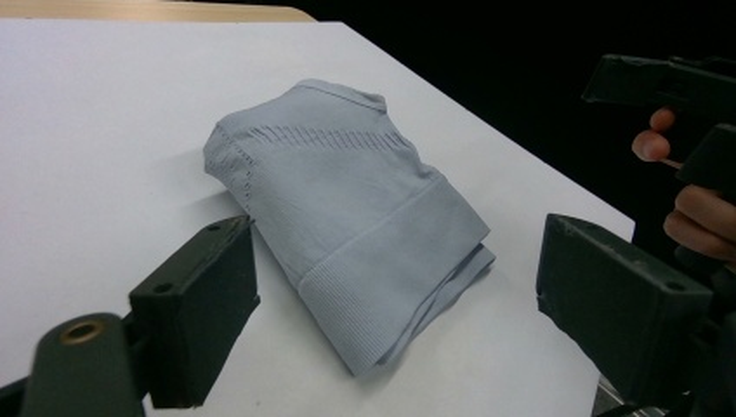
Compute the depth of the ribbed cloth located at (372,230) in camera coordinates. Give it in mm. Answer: 230 mm
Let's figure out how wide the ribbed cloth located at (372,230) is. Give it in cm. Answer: 17.2 cm
